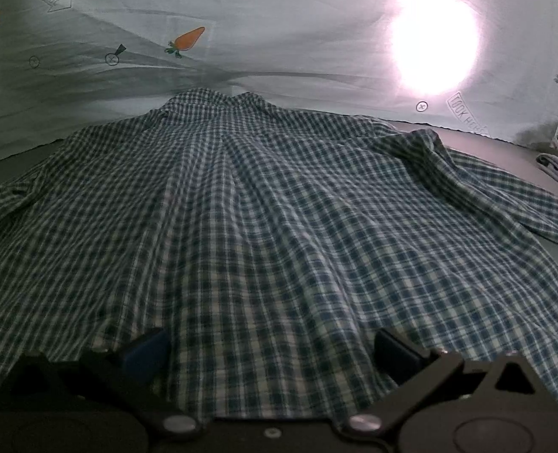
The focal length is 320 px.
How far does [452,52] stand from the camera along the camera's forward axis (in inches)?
18.62

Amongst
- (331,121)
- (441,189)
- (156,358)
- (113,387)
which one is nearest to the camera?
(113,387)

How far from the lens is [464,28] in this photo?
438 mm

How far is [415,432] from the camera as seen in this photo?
0.154 ft

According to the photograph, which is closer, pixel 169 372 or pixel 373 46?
pixel 169 372

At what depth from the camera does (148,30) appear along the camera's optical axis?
15.84 inches

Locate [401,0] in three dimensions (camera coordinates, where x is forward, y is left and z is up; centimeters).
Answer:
(41.1, -20.9, 39.6)

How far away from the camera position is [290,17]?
16.99 inches

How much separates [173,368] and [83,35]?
53.1cm

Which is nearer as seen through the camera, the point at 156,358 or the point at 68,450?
the point at 68,450

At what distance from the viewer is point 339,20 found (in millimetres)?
439

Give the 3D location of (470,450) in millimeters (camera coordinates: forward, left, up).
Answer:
(39, -36, -40)

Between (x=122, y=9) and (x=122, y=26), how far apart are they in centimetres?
3.2

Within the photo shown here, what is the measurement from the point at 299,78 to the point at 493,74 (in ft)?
1.377

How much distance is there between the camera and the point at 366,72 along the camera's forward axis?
50.1 cm

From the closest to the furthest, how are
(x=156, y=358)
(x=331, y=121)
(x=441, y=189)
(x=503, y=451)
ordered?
1. (x=503, y=451)
2. (x=156, y=358)
3. (x=441, y=189)
4. (x=331, y=121)

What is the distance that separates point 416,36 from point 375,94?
0.145 meters

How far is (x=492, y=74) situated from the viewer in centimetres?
49.6

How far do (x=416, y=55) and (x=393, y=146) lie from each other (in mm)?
317

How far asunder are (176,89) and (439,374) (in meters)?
0.540

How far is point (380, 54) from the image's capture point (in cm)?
48.0

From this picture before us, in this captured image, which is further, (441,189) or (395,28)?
(395,28)

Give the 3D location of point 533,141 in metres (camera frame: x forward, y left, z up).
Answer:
(0.556, -0.609, 0.222)
